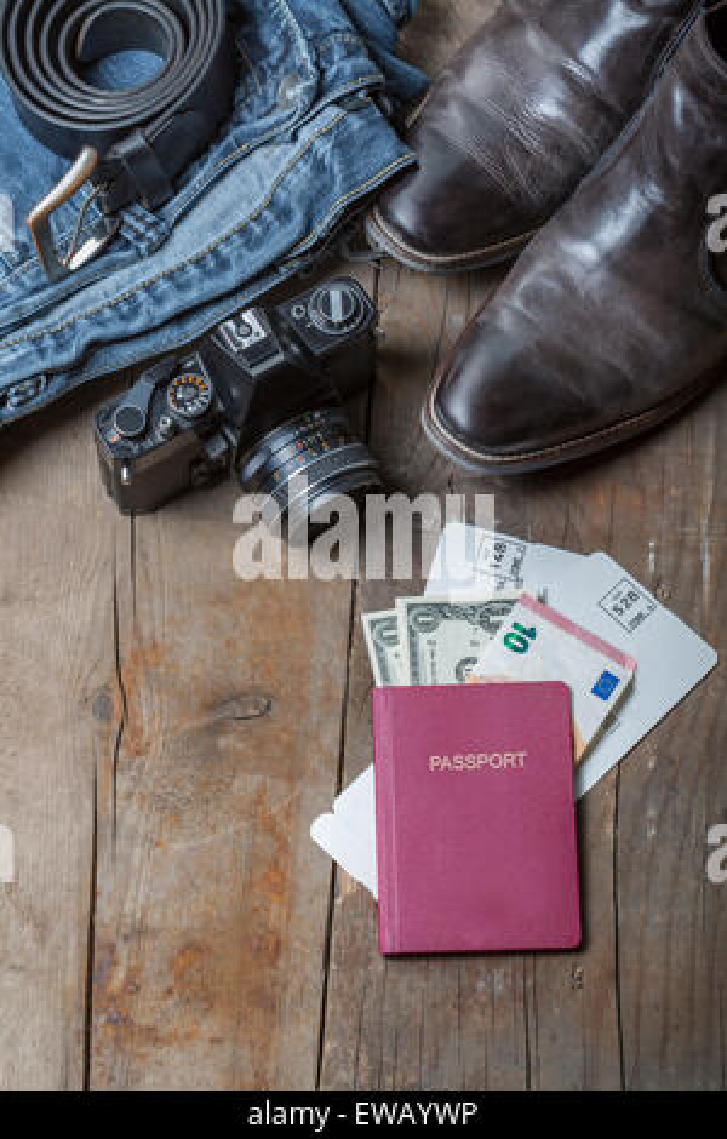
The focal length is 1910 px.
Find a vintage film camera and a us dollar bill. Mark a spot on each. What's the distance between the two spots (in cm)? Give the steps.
Vintage film camera: at (250, 410), depth ≈ 86.6 cm
Us dollar bill: at (447, 636), depth ≈ 91.4 cm
Gap in the image plane ≈ 13.8 cm
Depth gap = 91.4 - 86.6 = 4.8 cm
Distance = sqrt(gap in the image plane^2 + depth gap^2) = sqrt(13.8^2 + 4.8^2) = 14.6 cm
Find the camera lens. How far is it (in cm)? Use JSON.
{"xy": [308, 468], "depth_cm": 87.5}
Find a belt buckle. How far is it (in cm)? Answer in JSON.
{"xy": [52, 207], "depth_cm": 89.1}
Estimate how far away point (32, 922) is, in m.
0.878
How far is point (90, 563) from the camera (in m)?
0.923
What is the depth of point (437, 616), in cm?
91.5
